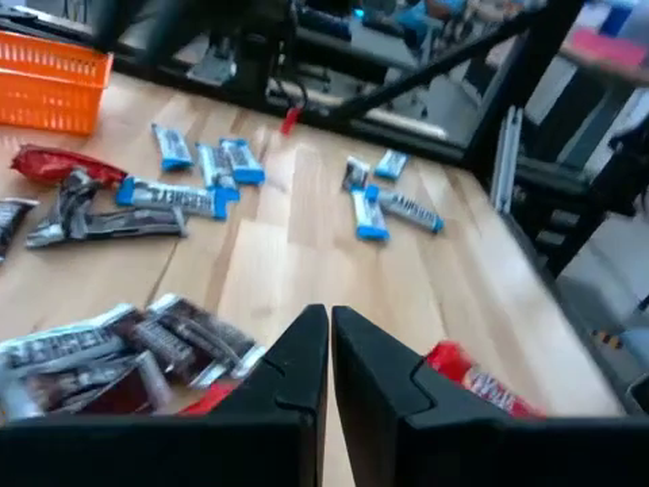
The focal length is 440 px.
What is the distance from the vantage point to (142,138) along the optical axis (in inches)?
17.99

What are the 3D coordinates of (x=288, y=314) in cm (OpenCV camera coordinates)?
(-2.7, 5.1, 31.6)

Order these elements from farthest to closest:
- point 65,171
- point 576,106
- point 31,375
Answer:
point 576,106
point 65,171
point 31,375

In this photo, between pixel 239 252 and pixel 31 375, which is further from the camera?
pixel 239 252

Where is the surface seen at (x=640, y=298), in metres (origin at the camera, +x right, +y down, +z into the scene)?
(1.714, 0.300, 2.505)

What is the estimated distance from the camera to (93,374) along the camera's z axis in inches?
8.62

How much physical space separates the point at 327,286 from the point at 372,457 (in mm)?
283

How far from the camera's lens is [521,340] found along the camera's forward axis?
380mm

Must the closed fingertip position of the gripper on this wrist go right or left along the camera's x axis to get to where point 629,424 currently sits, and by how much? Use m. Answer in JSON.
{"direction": "right", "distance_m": 0.023}

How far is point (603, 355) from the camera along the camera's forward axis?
39.5 cm

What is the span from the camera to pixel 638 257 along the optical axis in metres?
2.799

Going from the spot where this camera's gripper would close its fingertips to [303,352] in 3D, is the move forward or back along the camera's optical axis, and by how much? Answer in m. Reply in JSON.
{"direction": "back", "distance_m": 0.032}

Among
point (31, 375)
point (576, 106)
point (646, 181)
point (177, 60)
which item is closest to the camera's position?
point (31, 375)

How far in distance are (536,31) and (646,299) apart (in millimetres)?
2437

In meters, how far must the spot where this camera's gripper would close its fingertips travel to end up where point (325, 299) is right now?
0.235

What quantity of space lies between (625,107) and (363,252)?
2477 mm

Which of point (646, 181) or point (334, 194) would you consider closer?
point (334, 194)

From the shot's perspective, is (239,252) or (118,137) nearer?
(239,252)

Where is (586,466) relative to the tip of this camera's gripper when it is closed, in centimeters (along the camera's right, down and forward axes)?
(2.0, -0.2, -7.2)

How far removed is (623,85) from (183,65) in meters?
2.057

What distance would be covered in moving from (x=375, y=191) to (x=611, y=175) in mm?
459

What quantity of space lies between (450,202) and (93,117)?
42.5 centimetres

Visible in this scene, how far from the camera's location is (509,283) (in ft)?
1.482

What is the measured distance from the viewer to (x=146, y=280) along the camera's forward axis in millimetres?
298

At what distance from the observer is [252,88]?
0.615m

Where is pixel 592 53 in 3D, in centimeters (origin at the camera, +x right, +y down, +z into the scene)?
(115.6, -82.3, 198.4)

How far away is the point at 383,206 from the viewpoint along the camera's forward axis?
48.8cm
